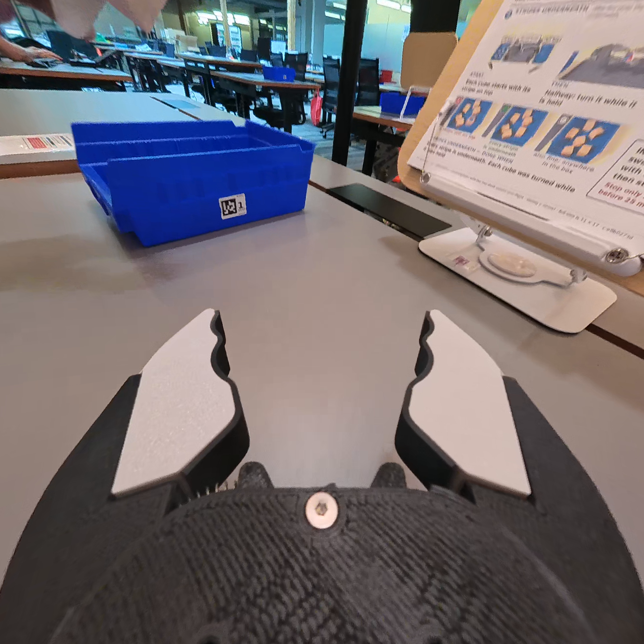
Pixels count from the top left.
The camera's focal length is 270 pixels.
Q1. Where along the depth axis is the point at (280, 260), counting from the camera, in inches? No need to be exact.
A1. 14 in

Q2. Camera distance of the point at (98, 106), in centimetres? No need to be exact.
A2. 98 cm

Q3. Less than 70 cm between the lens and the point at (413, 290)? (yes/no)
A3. yes

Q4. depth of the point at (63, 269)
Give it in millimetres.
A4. 305 mm

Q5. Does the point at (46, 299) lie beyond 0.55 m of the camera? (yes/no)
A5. no

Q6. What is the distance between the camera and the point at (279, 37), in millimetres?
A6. 4978 mm

